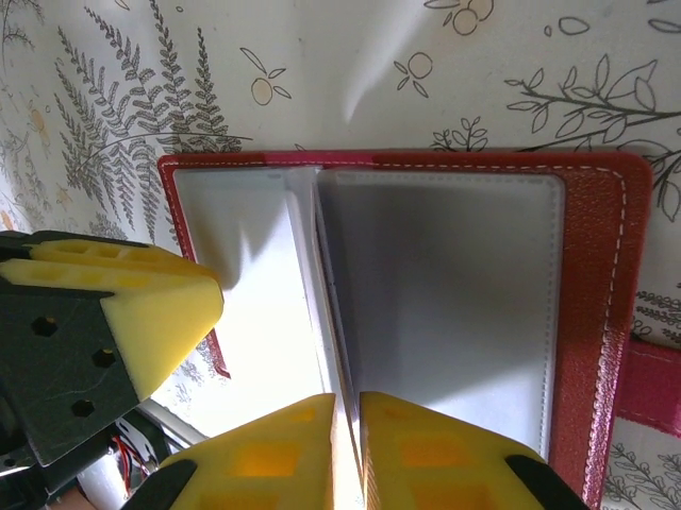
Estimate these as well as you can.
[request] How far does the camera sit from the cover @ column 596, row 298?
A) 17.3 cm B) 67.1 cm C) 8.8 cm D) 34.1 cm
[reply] C)
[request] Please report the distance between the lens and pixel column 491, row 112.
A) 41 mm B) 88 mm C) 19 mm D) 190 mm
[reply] B)
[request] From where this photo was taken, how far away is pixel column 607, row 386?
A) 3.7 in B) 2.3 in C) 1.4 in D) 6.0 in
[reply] A)
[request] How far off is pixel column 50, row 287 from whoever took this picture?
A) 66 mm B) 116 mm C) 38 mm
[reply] B)
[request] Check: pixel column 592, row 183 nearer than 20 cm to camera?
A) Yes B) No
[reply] A)
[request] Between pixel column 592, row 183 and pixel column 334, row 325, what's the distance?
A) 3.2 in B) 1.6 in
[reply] A)
